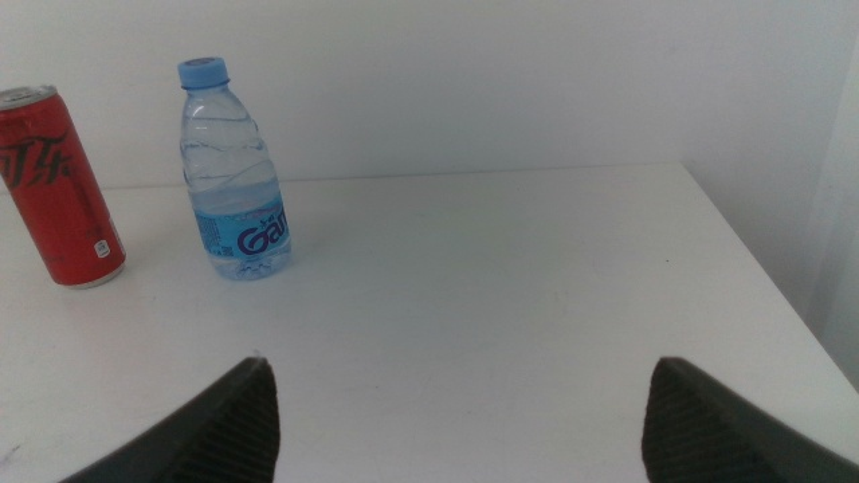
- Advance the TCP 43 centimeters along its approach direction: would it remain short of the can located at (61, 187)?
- no
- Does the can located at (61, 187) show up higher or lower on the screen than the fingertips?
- In the 2D image, the can located at (61, 187) appears higher than the fingertips.
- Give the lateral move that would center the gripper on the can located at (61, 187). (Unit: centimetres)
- That's 27.7 centimeters to the left.
